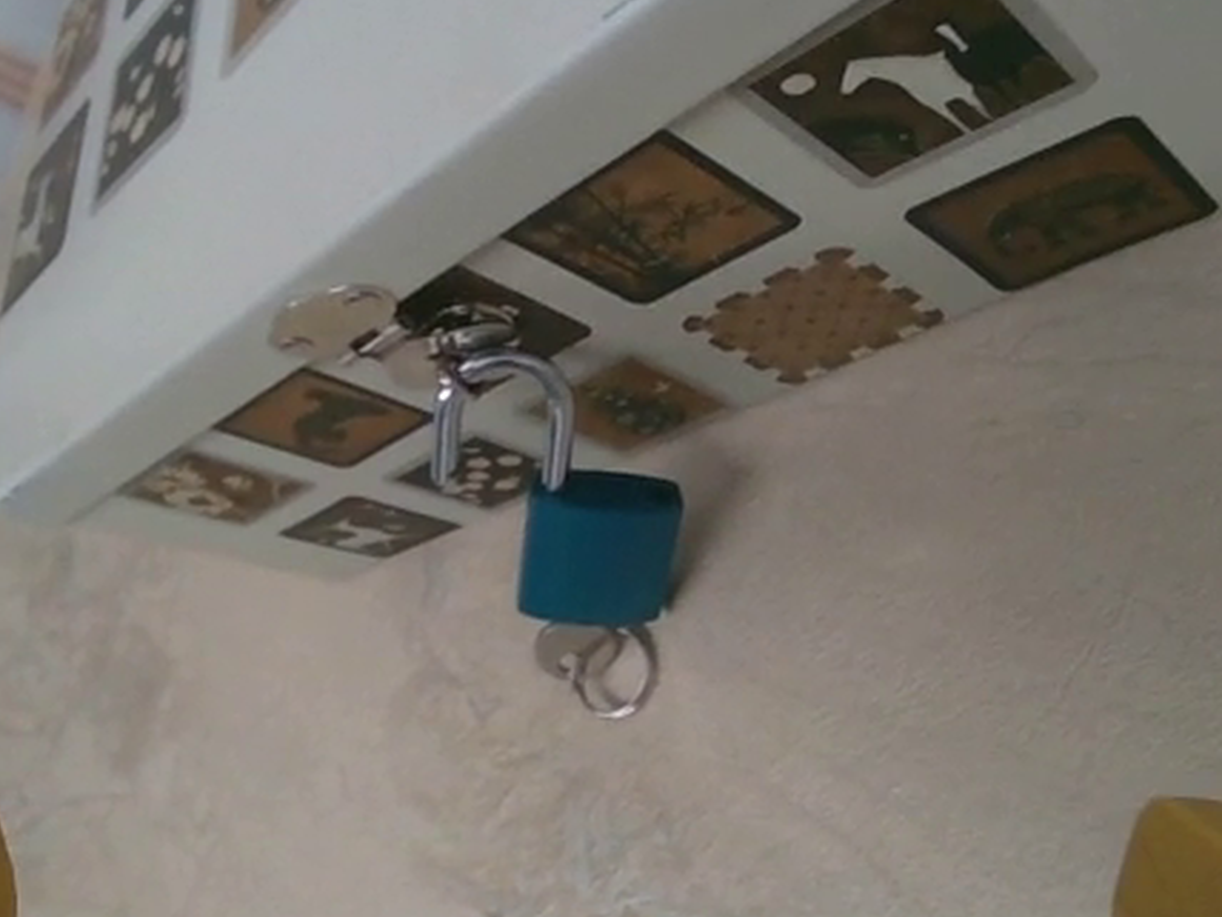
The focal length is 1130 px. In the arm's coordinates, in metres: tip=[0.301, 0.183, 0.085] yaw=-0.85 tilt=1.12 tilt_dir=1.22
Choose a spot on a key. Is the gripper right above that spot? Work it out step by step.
Key: pixel (603, 667)
Going straight down, the gripper lands at: (983, 893)
Error right in the picture ≈ -0.065 m
Error up in the picture ≈ 0.041 m
Picture right, in the arm's axes = (cos(yaw), sin(yaw)) = (cos(-0.85), sin(-0.85)) = (0.660, -0.751)
Picture up, in the arm's axes = (-sin(yaw), cos(yaw)) = (0.751, 0.660)
Move = error right * picture right + error up * picture up = -0.065 * (0.660, -0.751) + 0.041 * (0.751, 0.660) = (-0.012, 0.076) m
Target = tip + move = (0.301, 0.183) + (-0.012, 0.076) = (0.289, 0.259) m
Length of the move = sqrt((-0.012)^2 + 0.076^2) = 0.077 m
Lined up (within 0.02 m)? 0.077 >= 0.02, so no
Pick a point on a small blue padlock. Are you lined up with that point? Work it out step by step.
Small blue padlock: pixel (598, 544)
Going straight down, the gripper lands at: (983, 893)
Error right in the picture ≈ -0.044 m
Error up in the picture ≈ 0.052 m
Picture right, in the arm's axes = (cos(yaw), sin(yaw)) = (cos(-0.85), sin(-0.85)) = (0.660, -0.751)
Picture up, in the arm's axes = (-sin(yaw), cos(yaw)) = (0.751, 0.660)
Move = error right * picture right + error up * picture up = -0.044 * (0.660, -0.751) + 0.052 * (0.751, 0.660) = (0.010, 0.067) m
Target = tip + move = (0.301, 0.183) + (0.010, 0.067) = (0.311, 0.250) m
Length of the move = sqrt(0.010^2 + 0.067^2) = 0.068 m
Lined up (within 0.02 m)? 0.068 >= 0.02, so no
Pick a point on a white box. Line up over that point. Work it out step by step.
White box: pixel (589, 24)
Going straight down, the gripper lands at: (983, 893)
Error right in the picture ≈ 0.015 m (measured parallel to the ground, though from here the point appears left of the landing spot)
Error up in the picture ≈ 0.073 m
Picture right, in the arm's axes = (cos(yaw), sin(yaw)) = (cos(-0.85), sin(-0.85)) = (0.660, -0.751)
Picture up, in the arm's axes = (-sin(yaw), cos(yaw)) = (0.751, 0.660)
Move = error right * picture right + error up * picture up = 0.015 * (0.660, -0.751) + 0.073 * (0.751, 0.660) = (0.065, 0.037) m
Target = tip + move = (0.301, 0.183) + (0.065, 0.037) = (0.366, 0.220) m
Length of the move = sqrt(0.065^2 + 0.037^2) = 0.075 m
Lined up to begin with (within 0.02 m)? 0.075 >= 0.02, so no
